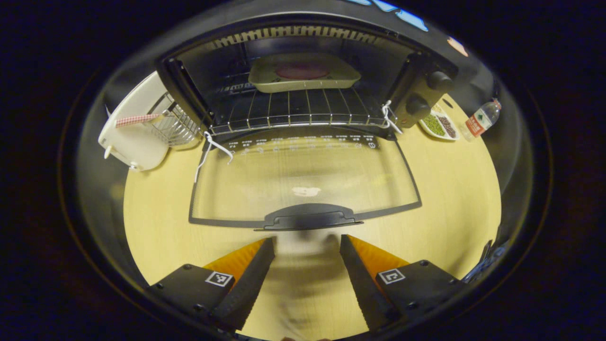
Pixel (257, 219) from the tray near (303, 78), distance?
=> 22.1 cm
Is the tray near (303, 78) nearer than 30 cm to the camera or not? Reply YES or NO.
=> YES
How far away does pixel (254, 150) sit from the point where this was shot?
=> I'd say 21.0 cm.
Range to pixel (337, 176)?
=> It's about 19.4 cm away.
Depth to pixel (318, 175), please.
=> It's roughly 19.5 cm from the lens.
Find the distance between pixel (325, 188) and the camera.
=> About 18.8 cm from the camera.
Estimate the distance from the camera to pixel (310, 192).
=> It's about 18.5 cm away.
